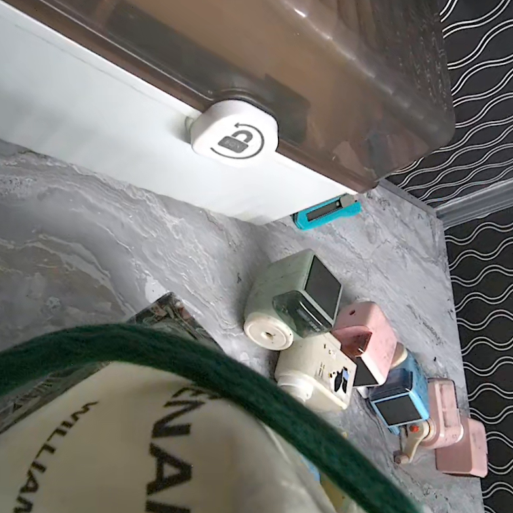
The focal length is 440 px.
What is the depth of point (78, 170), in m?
0.341
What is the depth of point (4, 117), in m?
0.271
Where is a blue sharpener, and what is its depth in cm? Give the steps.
Position in the image: (398, 401)
Edges: (387, 375), (422, 420)
Apparent size = √((422 - 387)² + (420 - 375)²) = 57 px
Real size ≈ 6.5 cm
Depth = focal length × real size / apparent size = 440 × 6.5 / 57 = 50.2 cm
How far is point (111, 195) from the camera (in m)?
0.356
